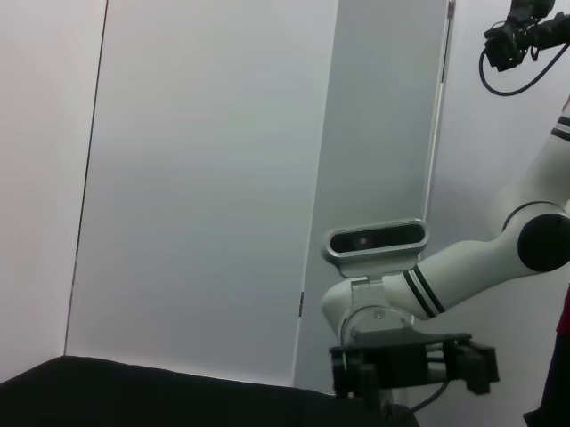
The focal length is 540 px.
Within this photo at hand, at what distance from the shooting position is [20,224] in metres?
0.736

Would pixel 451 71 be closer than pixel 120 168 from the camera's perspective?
No

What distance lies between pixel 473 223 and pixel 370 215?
0.245 meters

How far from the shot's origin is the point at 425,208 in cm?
115.4

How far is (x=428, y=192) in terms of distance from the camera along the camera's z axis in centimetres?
117.0

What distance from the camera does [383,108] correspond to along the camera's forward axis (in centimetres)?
110.9

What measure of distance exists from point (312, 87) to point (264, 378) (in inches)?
19.59

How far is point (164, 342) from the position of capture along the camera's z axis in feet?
2.966

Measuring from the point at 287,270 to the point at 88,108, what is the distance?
16.39 inches

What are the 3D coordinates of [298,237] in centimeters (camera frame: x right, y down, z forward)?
(3.4, 3.6, 92.0)

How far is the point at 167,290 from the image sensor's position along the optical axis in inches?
35.56

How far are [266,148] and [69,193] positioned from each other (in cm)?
32.0

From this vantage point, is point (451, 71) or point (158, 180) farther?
point (451, 71)

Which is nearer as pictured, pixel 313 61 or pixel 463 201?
pixel 313 61

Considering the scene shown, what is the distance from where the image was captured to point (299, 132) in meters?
0.919

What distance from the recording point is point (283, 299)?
3.011ft

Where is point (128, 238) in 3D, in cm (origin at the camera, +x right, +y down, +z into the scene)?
(-24.8, 3.8, 89.7)

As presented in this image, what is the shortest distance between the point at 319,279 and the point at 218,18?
0.470 metres

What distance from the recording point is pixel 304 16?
915 millimetres

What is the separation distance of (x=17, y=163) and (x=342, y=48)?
0.632 meters

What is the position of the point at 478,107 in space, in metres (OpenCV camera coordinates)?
(0.430, -0.235, 1.180)
